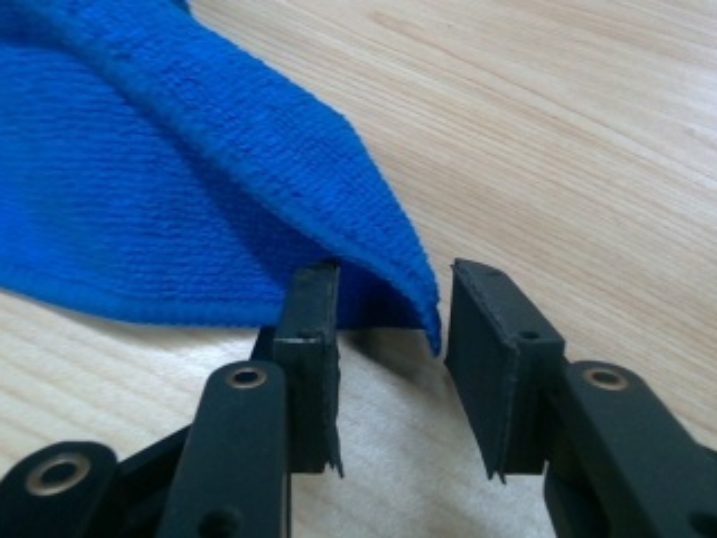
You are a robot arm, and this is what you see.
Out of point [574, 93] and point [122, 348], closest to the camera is point [122, 348].
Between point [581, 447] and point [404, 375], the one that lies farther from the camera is point [404, 375].
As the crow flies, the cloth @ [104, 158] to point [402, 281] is 0.08 m.
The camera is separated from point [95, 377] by 0.11 m.
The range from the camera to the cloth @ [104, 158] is 0.11 m.
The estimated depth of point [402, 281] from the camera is 0.09 m.
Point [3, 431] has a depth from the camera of 0.10 m.
